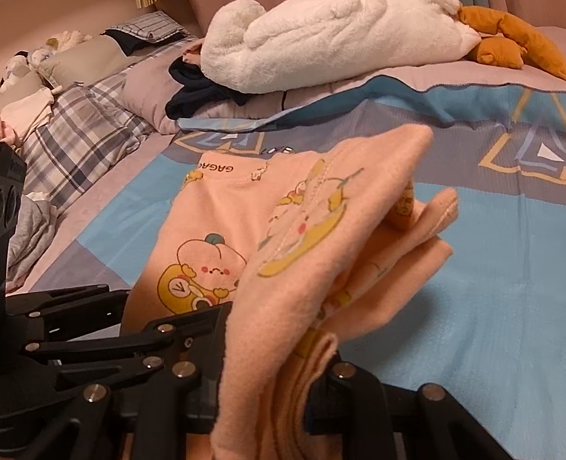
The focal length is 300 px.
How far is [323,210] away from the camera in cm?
8.4

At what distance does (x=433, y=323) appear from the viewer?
7.21 inches

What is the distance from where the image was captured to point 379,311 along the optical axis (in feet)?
0.350

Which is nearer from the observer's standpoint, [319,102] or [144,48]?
[319,102]

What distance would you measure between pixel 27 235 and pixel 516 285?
2.590 ft

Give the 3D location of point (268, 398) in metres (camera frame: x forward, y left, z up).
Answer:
(0.071, 0.003, -0.046)

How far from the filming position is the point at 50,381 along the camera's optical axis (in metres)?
0.064

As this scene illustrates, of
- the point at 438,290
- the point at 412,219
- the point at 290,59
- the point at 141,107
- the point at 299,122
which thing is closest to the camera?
the point at 412,219

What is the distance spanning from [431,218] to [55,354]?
0.152 metres

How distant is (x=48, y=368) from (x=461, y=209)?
12.73 inches

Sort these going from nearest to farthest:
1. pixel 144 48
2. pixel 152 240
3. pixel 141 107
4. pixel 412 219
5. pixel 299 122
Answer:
pixel 412 219, pixel 152 240, pixel 299 122, pixel 141 107, pixel 144 48

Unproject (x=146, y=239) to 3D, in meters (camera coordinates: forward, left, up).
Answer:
(0.379, 0.189, -0.012)

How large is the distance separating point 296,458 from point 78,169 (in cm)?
83.7

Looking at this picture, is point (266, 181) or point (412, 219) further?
point (266, 181)

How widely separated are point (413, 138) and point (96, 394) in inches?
4.57

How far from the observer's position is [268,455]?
0.213 ft

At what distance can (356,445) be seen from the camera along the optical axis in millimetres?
50

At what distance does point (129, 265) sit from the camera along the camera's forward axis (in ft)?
1.126

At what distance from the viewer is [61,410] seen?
5.6cm

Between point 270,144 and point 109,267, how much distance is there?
326 millimetres

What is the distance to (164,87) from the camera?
74.0 centimetres

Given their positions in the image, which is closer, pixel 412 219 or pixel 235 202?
pixel 412 219

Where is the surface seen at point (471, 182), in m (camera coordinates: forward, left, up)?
(0.275, -0.208, 0.053)
